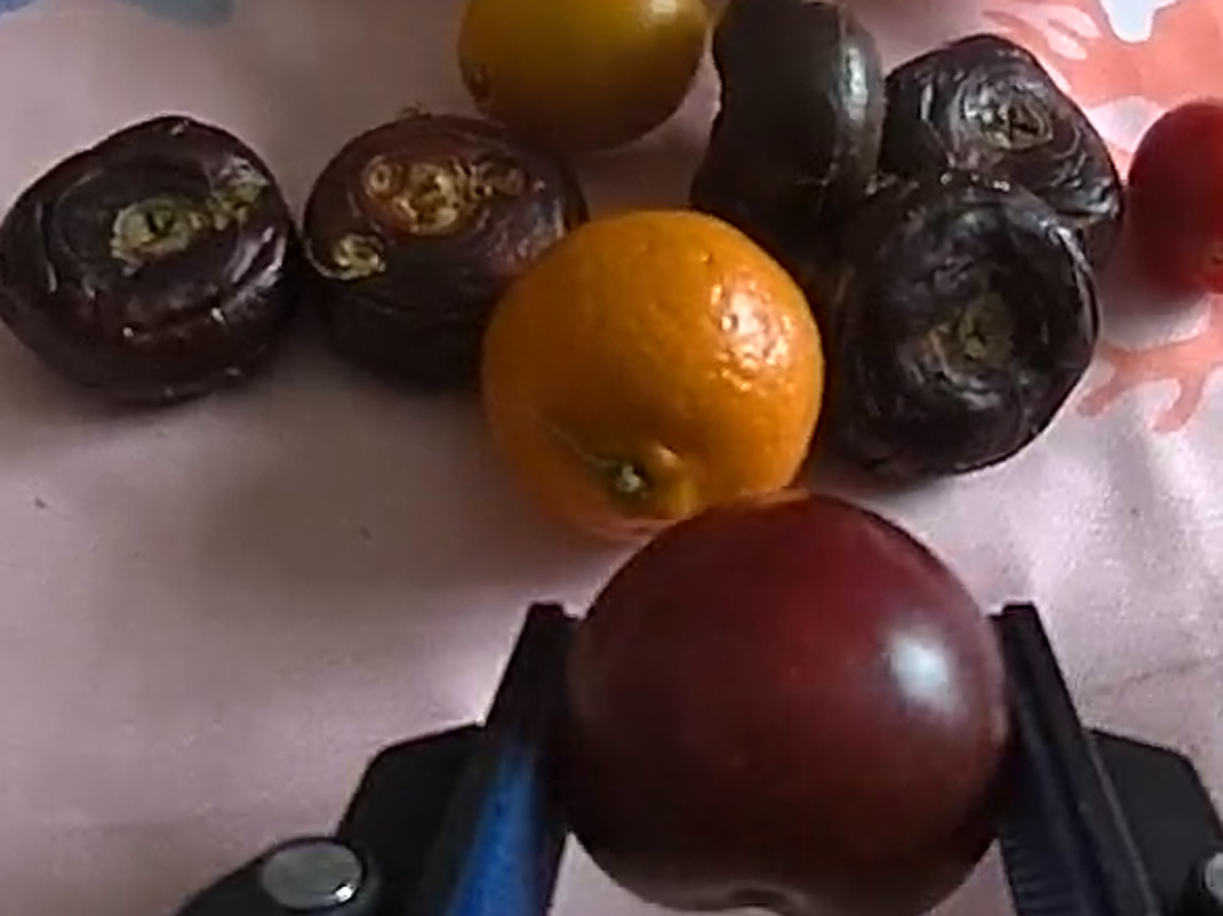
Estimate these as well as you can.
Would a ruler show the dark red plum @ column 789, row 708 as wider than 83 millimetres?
no
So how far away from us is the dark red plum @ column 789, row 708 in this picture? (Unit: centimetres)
about 9.3 centimetres
